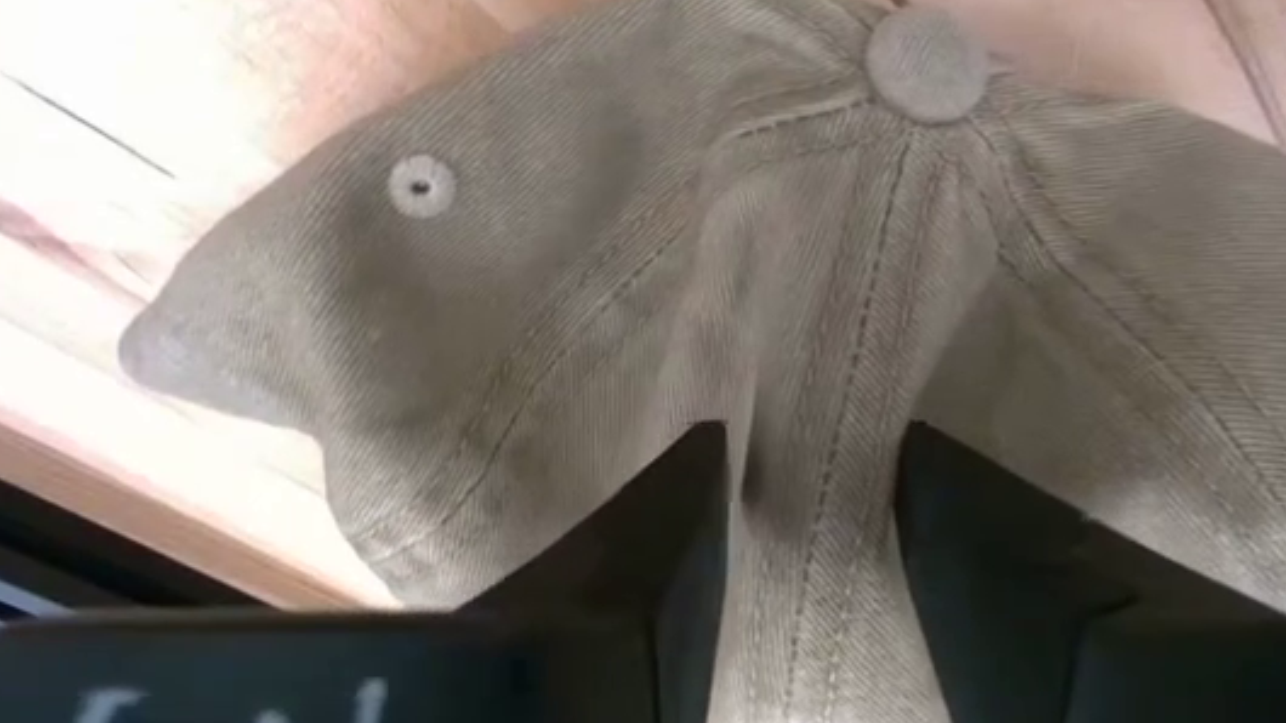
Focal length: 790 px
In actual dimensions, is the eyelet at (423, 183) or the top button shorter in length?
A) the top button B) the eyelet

B

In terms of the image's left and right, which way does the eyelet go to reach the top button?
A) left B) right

B

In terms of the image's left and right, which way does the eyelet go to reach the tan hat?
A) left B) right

B

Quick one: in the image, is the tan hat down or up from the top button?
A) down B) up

A

